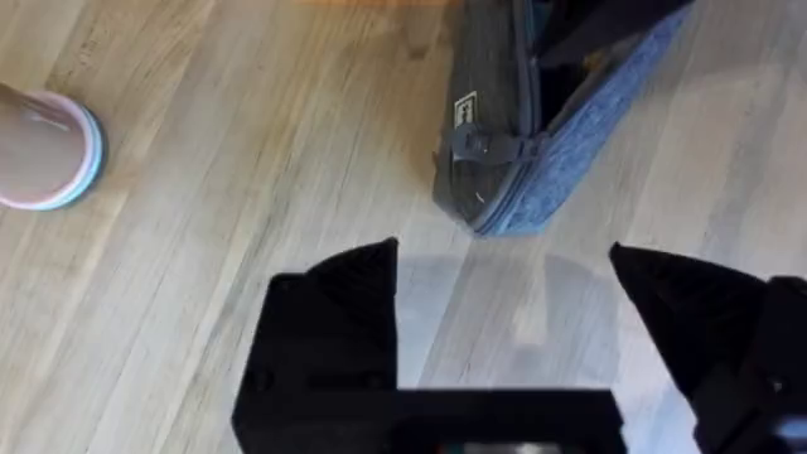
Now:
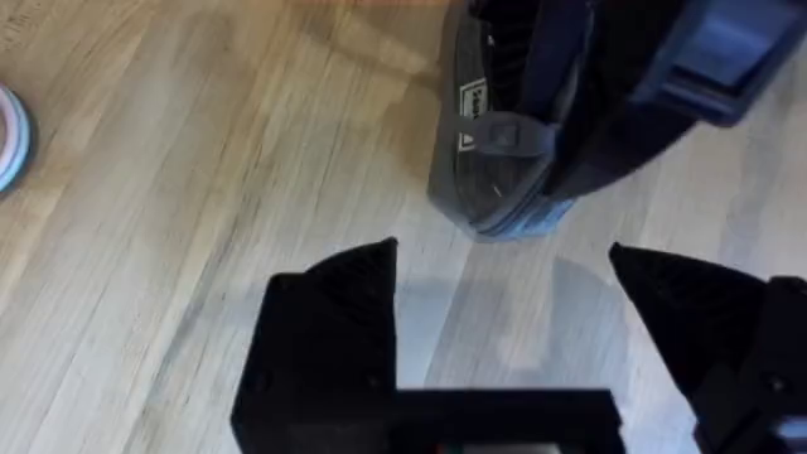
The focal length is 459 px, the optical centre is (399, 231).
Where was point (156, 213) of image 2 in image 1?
[204, 212]
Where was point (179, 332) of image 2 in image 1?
[223, 311]
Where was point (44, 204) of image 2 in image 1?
[114, 204]
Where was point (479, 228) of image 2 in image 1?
[474, 227]
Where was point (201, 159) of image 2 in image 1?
[239, 165]
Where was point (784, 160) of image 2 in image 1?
[771, 164]
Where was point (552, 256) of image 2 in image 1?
[544, 252]
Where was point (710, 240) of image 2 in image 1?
[693, 239]
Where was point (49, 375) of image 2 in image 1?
[121, 344]
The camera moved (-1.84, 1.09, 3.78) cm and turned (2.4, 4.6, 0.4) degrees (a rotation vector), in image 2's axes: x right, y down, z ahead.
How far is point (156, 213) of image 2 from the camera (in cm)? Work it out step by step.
Match in image 1: (204, 212)
Lens distortion: small
With the camera's turn undone = (204, 212) rotated by (-2.4, -4.6, -0.4) degrees = (159, 232)
Disparity in y = 232 − 213 = 19 px
Pixels from centre = 232 − 231 = 1 px
Depth = (focal length × move down − pixels from centre × move ahead) ÷ disparity = (459 × 1.09 − 1 × 3.78) ÷ 19 = (500.31 − 3.78) ÷ 19 = 496.53 ÷ 19 = 26.1 cm
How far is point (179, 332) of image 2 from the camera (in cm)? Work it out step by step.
Match in image 1: (223, 311)
Lens distortion: small
With the camera's turn undone = (223, 311) rotated by (-2.4, -4.6, -0.4) degrees = (178, 336)
Disparity in y = 336 − 332 = 4 px, too small to triangulate
Depth by eye ≈ 25.2 cm
